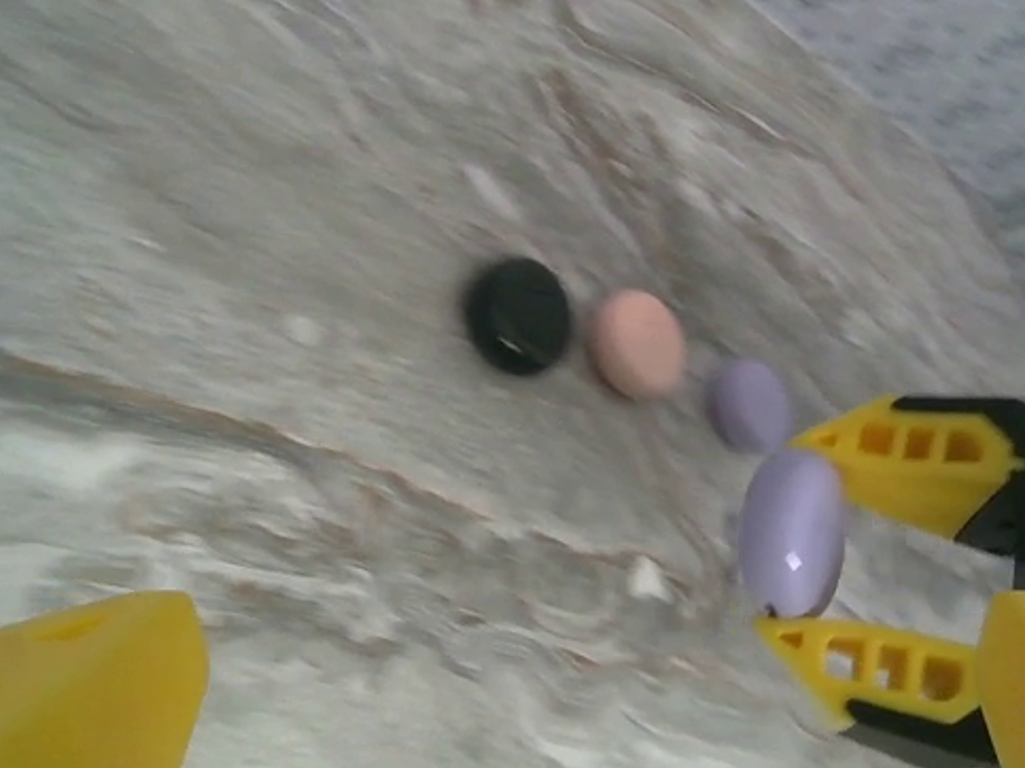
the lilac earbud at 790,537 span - 1.9 in.
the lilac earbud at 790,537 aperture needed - 1.1 in.
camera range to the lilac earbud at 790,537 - 8.6 in.
